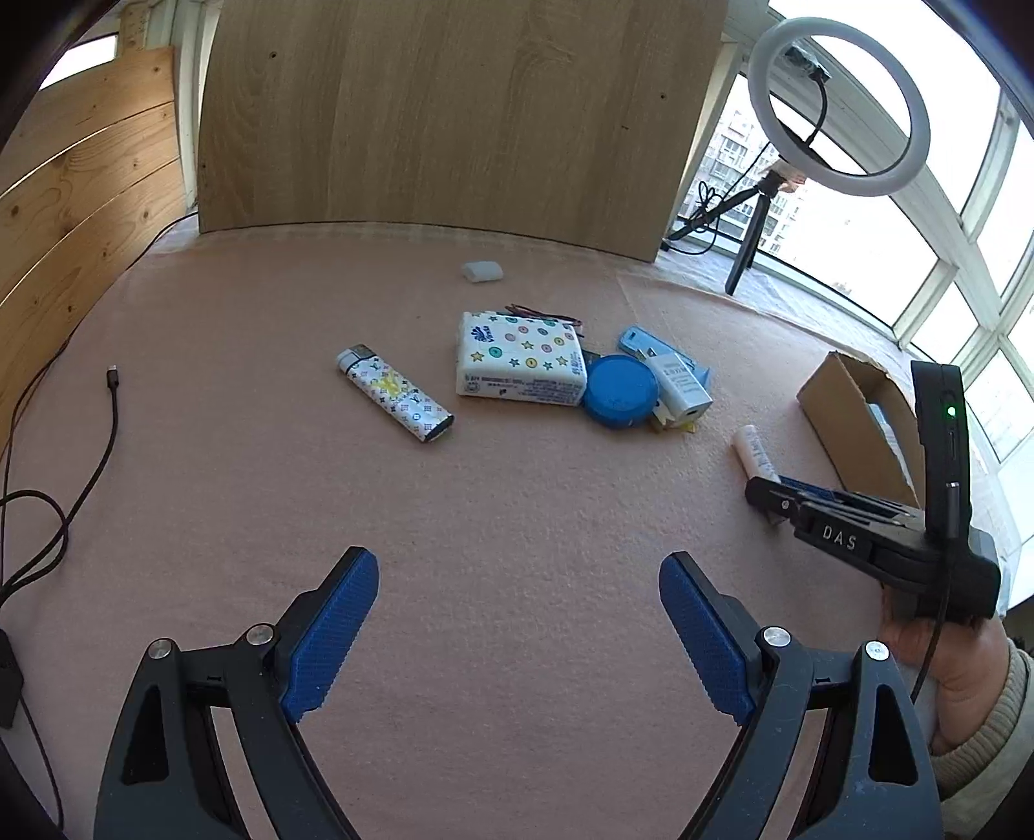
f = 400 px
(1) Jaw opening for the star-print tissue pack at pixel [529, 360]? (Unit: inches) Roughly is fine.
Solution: I'd estimate 3 inches.
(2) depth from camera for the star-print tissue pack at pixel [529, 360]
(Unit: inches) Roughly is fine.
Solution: The camera is 9 inches from the star-print tissue pack at pixel [529, 360].
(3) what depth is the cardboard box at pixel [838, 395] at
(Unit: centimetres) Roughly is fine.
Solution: It's roughly 27 centimetres from the lens.
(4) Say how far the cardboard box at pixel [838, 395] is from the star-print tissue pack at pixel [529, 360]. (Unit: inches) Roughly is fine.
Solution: About 11 inches apart.
